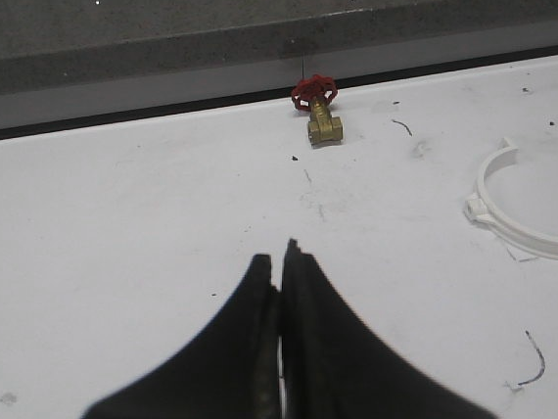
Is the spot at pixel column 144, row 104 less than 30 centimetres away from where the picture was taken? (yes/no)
no
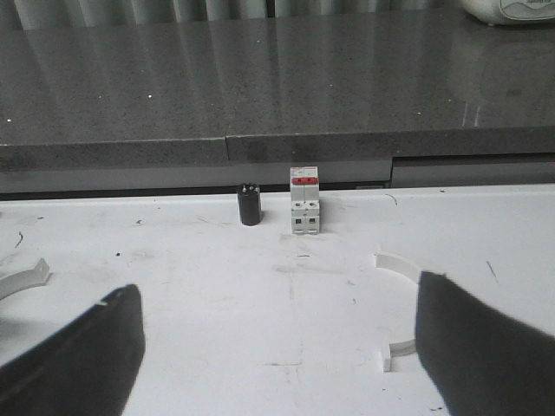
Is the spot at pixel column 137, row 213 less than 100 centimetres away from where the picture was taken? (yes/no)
yes
